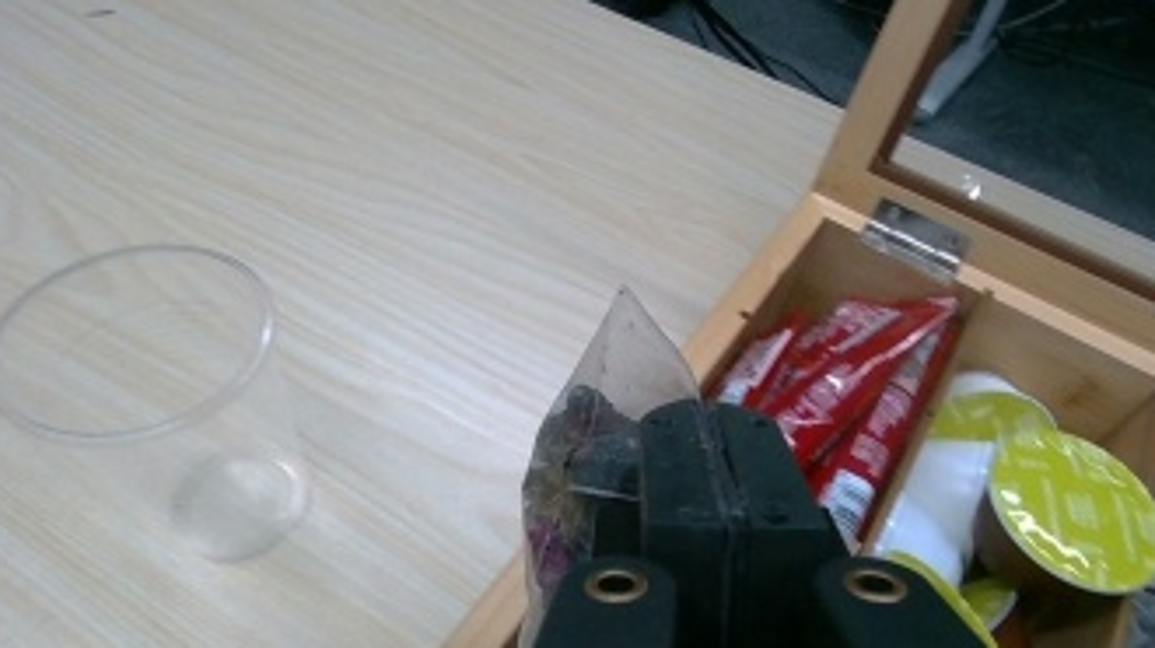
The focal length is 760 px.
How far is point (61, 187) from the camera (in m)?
0.36
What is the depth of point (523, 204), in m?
0.39
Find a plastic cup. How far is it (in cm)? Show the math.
Pixel: (127, 352)
Opposite edges: (46, 281), (305, 478)
Size in the image = √((305 - 46)² + (478 - 281)²) = 325 px
Actual size ≈ 9.8 cm
Distance from the camera = focal length · actual size / size in the image = 760 · 9.8 / 325 = 22.9 cm
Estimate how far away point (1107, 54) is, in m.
1.97
